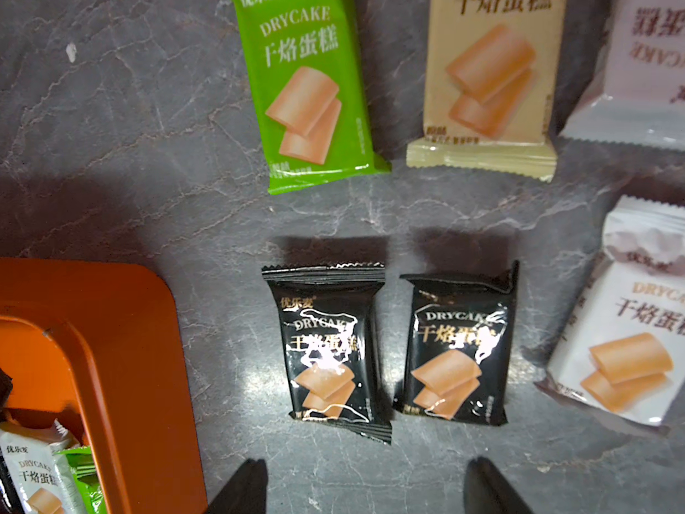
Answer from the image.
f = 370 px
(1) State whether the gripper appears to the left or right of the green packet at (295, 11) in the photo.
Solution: right
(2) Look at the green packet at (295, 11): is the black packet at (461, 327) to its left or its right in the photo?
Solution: right
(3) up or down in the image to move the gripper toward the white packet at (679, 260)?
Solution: up
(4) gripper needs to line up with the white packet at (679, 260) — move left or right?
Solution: right
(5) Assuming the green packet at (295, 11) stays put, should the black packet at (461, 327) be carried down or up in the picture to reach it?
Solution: up
